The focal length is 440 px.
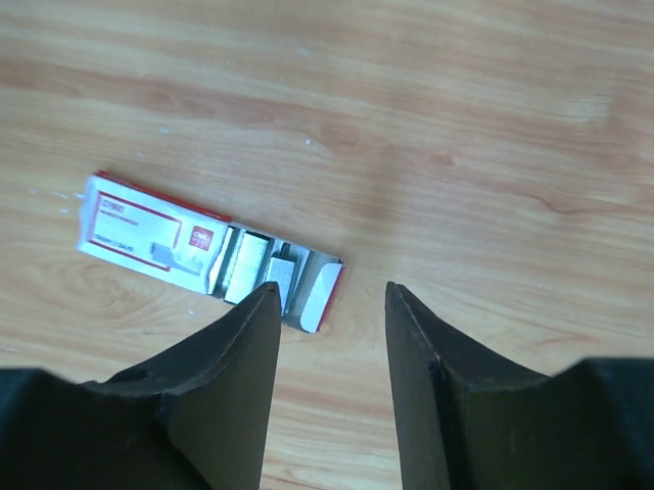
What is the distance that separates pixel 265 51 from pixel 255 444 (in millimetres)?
164

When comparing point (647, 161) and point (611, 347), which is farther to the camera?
point (611, 347)

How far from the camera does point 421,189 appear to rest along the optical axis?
207mm

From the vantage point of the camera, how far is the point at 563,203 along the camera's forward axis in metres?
0.204

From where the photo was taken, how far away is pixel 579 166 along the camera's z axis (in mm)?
200

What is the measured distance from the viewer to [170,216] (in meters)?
0.207

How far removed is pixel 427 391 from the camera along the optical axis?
0.264 ft

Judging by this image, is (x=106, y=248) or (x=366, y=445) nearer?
(x=106, y=248)

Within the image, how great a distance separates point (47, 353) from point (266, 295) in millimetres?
180

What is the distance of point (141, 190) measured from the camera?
0.209 metres

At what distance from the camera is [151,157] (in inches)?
8.35

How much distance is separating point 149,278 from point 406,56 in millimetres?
165

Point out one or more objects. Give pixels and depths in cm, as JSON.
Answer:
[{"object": "open red-and-white box", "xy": [149, 237], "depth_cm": 20.9}]

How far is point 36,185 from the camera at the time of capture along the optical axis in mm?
219

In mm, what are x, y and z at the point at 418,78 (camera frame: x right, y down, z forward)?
(41, -75, 196)

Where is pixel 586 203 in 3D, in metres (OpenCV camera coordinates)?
(0.122, -0.019, 0.204)

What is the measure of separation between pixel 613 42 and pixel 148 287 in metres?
0.247
